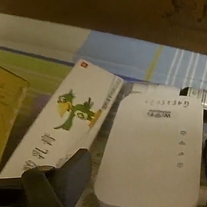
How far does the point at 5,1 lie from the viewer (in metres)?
0.289

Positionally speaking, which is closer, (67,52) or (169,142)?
(169,142)

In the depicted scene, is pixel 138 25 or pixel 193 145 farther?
pixel 138 25

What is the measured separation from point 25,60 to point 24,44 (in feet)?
0.072

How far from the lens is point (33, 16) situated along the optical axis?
292 mm

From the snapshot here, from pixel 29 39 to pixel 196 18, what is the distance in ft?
0.541

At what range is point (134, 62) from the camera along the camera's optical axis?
0.250 metres

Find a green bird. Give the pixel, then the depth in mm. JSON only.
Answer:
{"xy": [67, 124], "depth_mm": 184}

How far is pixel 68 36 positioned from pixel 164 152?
6.50 inches

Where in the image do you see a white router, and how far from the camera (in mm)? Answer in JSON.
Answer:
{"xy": [152, 154], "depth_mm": 161}

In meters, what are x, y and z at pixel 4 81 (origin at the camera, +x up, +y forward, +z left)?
(0.014, 0.187, 0.067)

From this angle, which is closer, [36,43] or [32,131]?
[32,131]

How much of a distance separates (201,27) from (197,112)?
0.262ft

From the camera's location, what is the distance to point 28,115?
0.236 metres

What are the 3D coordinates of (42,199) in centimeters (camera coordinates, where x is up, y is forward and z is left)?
(-2.7, 7.9, 1.8)

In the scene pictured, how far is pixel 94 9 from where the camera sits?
0.814 feet

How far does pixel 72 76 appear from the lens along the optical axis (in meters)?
0.209

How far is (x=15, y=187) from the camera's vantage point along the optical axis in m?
0.091

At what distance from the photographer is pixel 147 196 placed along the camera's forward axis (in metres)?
0.144
